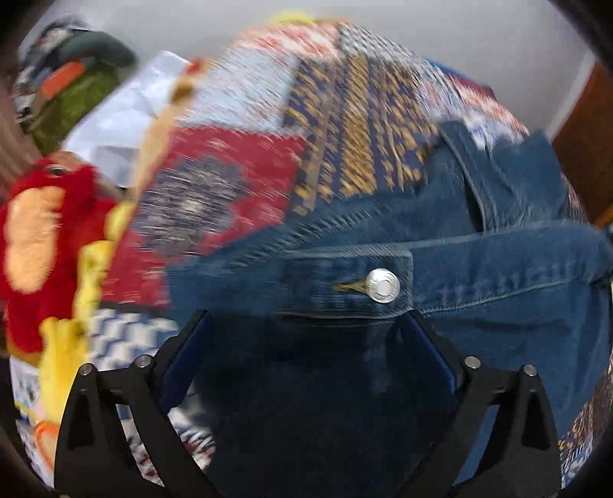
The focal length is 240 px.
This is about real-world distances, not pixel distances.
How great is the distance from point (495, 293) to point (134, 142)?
53.7 centimetres

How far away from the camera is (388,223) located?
0.466ft

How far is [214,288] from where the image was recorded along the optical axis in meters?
0.129

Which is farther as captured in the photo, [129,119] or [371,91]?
[129,119]

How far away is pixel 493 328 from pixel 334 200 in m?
0.141

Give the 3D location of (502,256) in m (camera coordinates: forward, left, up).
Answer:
(0.111, -0.124, -0.006)

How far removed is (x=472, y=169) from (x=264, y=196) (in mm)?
164

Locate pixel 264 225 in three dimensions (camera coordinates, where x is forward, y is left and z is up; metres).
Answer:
(0.168, 0.030, 0.015)

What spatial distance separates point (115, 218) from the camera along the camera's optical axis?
17.9 cm

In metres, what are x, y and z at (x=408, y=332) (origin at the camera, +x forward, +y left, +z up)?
(0.097, -0.047, -0.040)

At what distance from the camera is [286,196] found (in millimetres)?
178

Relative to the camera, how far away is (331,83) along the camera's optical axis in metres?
0.257

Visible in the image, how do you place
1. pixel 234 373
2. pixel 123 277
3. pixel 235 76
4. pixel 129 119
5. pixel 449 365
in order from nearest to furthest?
1. pixel 449 365
2. pixel 234 373
3. pixel 123 277
4. pixel 235 76
5. pixel 129 119

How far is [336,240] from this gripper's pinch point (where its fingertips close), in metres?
0.044

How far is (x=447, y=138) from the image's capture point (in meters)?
0.143

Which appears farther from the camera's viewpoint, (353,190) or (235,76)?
(235,76)

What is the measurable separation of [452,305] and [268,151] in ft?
0.686

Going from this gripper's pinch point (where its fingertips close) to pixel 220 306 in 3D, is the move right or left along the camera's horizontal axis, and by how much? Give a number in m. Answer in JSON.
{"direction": "left", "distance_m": 0.050}

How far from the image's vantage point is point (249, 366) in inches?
4.56

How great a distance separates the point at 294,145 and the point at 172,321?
7.59 inches

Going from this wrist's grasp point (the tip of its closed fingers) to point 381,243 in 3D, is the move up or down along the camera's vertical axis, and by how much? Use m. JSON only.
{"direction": "up", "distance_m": 0.036}

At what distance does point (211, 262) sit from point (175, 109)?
0.249 meters

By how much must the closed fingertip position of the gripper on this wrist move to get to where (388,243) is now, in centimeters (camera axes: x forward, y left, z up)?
(0.2, -4.8, 3.7)

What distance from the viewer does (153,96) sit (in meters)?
0.377

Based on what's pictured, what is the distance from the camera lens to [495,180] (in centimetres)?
13.9

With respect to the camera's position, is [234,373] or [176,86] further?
[176,86]

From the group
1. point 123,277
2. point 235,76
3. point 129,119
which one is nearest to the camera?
point 123,277
